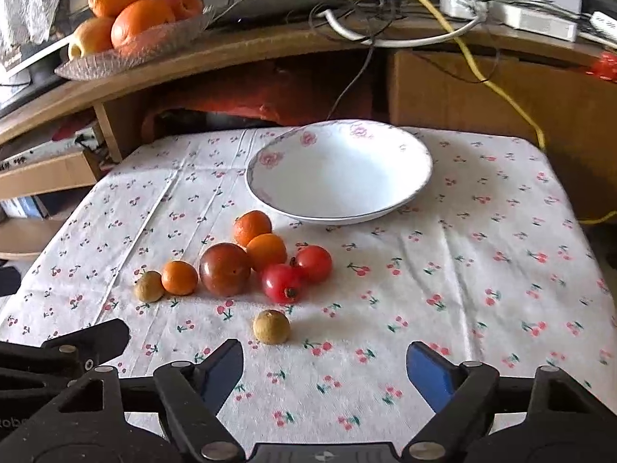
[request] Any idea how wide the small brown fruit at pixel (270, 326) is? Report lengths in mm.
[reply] roughly 25 millimetres
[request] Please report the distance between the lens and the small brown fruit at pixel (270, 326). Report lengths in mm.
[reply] roughly 229 millimetres
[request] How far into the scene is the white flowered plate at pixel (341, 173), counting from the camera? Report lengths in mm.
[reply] roughly 367 millimetres
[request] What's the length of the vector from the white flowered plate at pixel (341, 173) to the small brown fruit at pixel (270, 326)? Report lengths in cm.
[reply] roughly 20.0 centimetres
